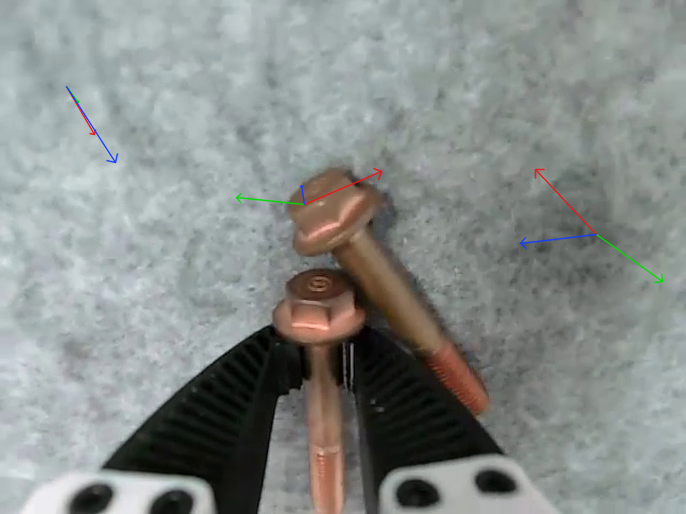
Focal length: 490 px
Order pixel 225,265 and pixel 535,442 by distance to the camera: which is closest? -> pixel 225,265
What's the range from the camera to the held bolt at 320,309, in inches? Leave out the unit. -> 4.2
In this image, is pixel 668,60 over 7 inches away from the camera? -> no
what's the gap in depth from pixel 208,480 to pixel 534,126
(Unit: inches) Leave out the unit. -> 1.2
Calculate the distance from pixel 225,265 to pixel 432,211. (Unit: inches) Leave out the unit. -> 2.0
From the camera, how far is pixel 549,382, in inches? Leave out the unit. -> 5.3
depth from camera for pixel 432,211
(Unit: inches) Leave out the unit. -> 4.6
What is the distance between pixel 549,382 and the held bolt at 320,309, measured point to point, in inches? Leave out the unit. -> 2.9
